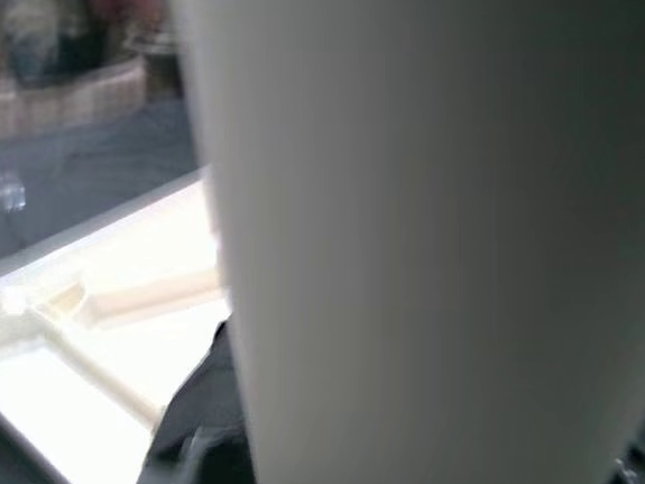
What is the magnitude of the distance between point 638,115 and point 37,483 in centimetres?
26.2

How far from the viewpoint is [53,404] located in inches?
9.50

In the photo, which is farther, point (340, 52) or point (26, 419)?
point (26, 419)

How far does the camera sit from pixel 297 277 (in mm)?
51

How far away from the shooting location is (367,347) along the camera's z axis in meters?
0.052

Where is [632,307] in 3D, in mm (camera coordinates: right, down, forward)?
(33, 7, 47)

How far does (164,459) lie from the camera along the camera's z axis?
0.207 ft

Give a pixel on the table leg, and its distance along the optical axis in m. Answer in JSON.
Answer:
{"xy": [421, 238], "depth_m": 0.045}

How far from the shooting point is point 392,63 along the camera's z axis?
0.130 ft

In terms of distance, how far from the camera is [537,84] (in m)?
0.039

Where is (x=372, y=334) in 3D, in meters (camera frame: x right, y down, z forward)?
(0.006, 0.010, 0.051)

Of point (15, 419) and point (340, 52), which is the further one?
point (15, 419)

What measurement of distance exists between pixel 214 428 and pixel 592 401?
4.9 centimetres

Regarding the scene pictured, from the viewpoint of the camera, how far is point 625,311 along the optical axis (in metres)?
0.048

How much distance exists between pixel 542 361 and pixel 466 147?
1.01 inches

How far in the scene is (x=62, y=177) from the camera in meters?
0.508
